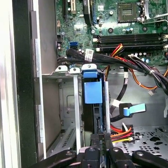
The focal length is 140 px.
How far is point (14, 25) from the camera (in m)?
0.15
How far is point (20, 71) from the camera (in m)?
0.15
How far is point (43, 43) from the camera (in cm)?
23.5
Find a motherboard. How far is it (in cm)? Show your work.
Location: (121, 21)
Endpoints: (56, 32), (167, 32)
Span in the image = 167 - 56 = 111 px
True span ≈ 24.3 cm
Depth = focal length * true span / span in the image = 140 * 24.3 / 111 = 30.6 cm
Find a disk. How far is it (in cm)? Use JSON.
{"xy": [93, 91], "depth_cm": 16.8}
